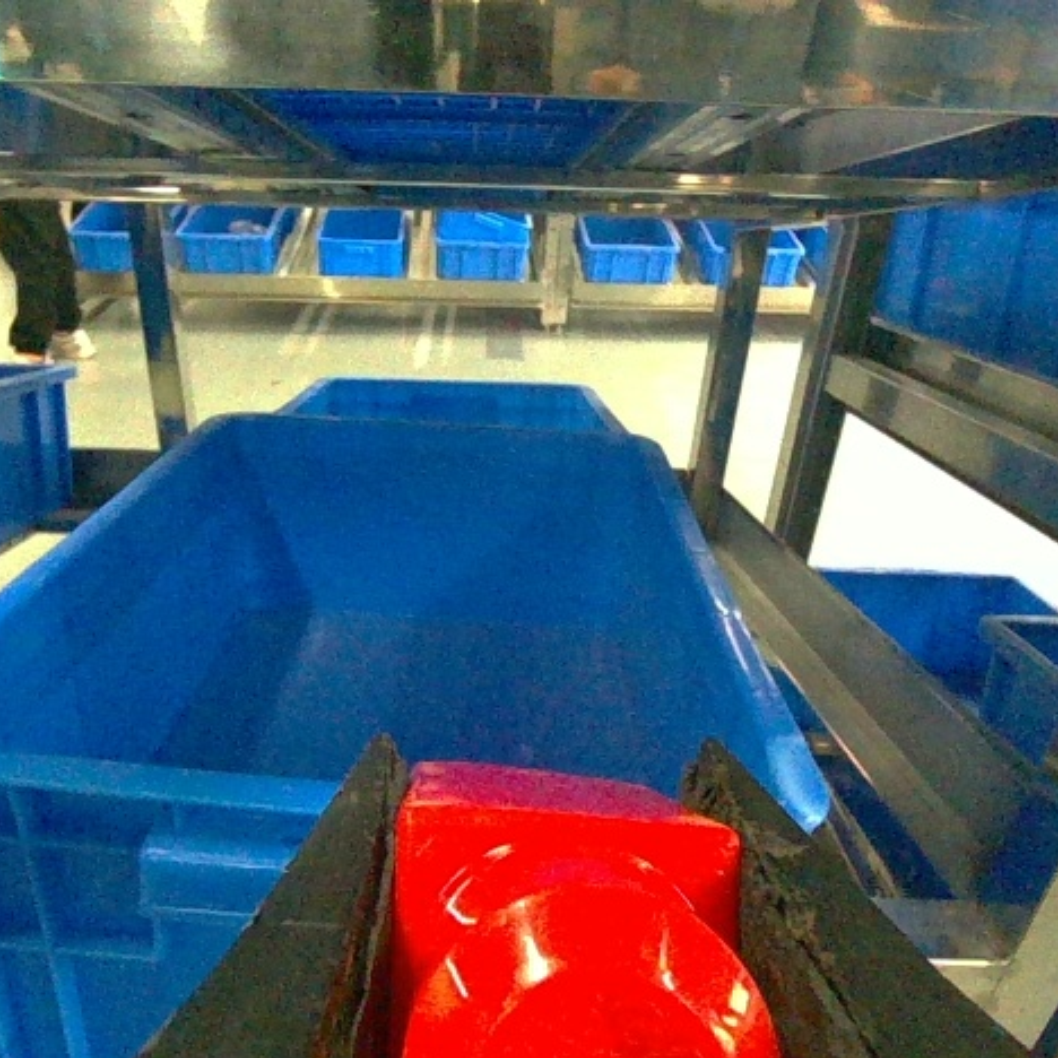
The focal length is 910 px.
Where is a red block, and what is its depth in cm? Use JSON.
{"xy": [566, 905], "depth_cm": 6.9}
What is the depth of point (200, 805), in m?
0.27
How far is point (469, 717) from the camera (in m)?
0.61
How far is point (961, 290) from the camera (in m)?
0.88
